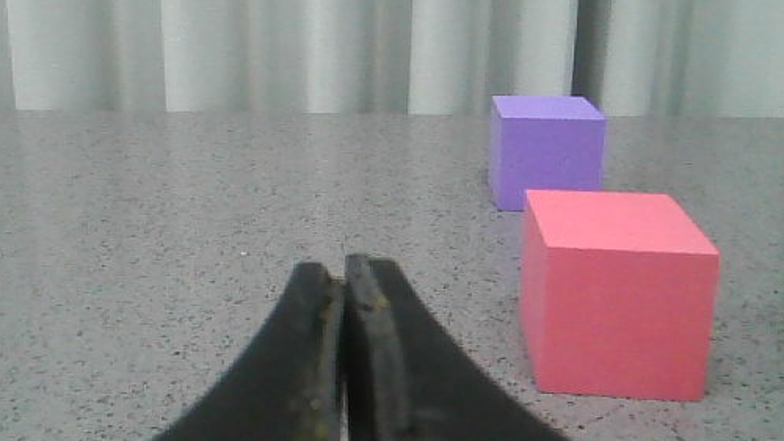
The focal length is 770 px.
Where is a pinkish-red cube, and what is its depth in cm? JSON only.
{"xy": [620, 272], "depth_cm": 28.0}
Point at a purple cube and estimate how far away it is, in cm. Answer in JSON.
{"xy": [548, 138], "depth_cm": 46.7}
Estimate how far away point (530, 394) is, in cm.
29.6
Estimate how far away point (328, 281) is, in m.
0.112
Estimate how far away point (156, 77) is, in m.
0.760
